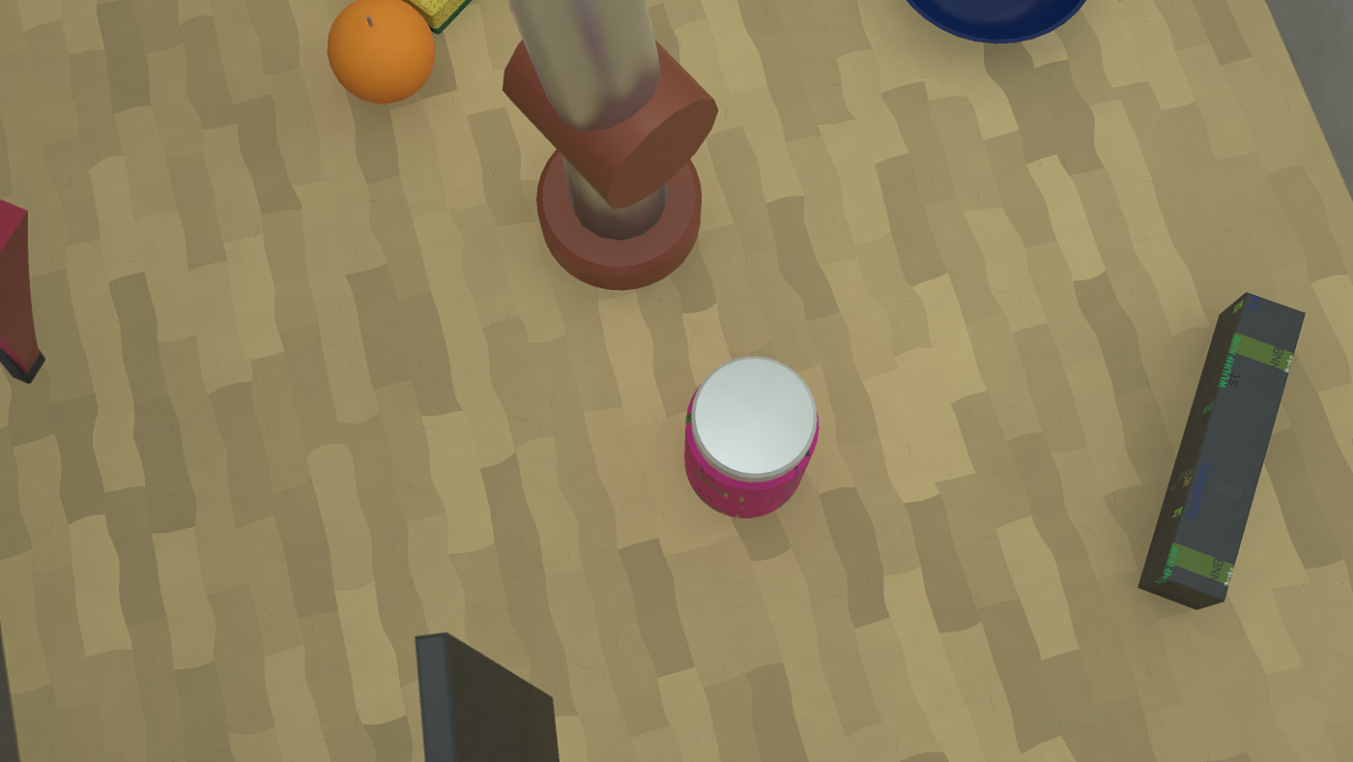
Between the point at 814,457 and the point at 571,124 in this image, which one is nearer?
the point at 571,124

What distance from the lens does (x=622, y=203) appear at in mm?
728

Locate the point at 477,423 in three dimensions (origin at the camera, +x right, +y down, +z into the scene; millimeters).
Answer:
(-119, 25, 840)

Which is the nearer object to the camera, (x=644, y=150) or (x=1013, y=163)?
(x=644, y=150)

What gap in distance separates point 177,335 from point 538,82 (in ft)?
1.008

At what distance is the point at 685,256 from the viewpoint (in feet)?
2.822

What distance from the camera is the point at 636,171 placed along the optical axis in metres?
0.706

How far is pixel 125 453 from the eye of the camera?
83.4 cm

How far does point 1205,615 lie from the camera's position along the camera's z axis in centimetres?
81.0

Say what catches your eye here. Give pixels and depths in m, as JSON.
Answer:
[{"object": "jar", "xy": [749, 436], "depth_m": 0.724}]

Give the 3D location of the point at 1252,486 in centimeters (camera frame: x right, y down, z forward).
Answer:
(32.3, 5.9, 78.6)

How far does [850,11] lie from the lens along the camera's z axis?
3.001ft

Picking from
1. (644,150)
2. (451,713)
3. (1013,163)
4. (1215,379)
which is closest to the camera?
(451,713)

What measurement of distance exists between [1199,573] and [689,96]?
0.384m

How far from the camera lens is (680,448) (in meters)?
0.836

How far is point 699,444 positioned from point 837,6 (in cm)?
35.0

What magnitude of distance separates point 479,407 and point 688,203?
0.576 ft

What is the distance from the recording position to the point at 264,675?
800 mm
